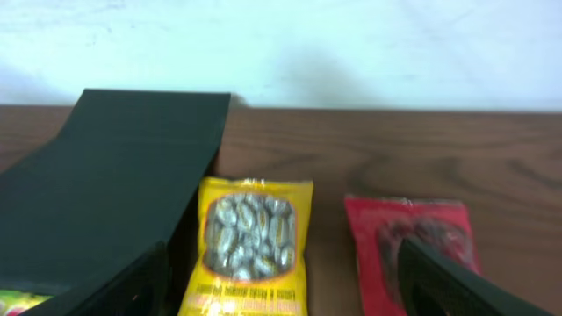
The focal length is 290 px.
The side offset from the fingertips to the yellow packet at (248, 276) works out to 24 mm left.
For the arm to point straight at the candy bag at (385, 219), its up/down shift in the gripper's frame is 80 mm down.
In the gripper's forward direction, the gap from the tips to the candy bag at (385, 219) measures 129 mm.
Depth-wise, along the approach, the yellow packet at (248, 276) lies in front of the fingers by 93 mm.
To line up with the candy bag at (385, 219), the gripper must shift right.
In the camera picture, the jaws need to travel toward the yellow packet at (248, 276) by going down.
